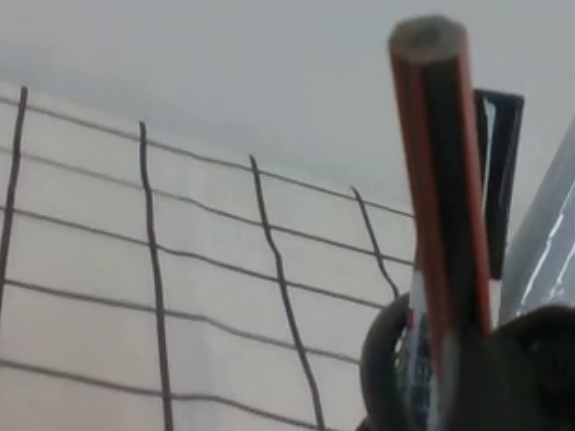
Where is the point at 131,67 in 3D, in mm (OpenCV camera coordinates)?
(-64, -61, 463)

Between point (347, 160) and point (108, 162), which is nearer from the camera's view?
point (108, 162)

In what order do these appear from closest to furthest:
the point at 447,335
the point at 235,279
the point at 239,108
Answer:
1. the point at 447,335
2. the point at 235,279
3. the point at 239,108

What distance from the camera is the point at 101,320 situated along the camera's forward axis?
1.107 ft

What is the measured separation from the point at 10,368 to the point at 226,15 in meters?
0.203

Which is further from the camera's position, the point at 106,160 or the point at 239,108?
the point at 239,108

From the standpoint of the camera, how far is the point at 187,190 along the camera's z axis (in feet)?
1.434

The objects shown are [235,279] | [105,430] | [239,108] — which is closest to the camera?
[105,430]

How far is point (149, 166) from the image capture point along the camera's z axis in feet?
1.459

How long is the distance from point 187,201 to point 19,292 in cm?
10.7

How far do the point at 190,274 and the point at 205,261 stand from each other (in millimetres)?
13

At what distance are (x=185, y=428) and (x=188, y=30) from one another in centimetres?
20.1

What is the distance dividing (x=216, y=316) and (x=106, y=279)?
37 millimetres

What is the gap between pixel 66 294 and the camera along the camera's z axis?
1.127ft

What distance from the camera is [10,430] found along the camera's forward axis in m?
0.281

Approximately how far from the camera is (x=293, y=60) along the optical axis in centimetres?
47.0

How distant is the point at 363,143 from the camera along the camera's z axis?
49.2cm

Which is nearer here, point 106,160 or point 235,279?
point 235,279

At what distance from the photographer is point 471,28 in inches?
18.59

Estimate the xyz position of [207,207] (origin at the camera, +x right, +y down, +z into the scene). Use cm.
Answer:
(-3.1, -0.3, 43.2)

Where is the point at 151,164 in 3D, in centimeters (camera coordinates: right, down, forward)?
(-5.4, -2.0, 44.5)

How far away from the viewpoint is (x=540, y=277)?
7.63 inches

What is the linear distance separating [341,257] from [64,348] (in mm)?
147
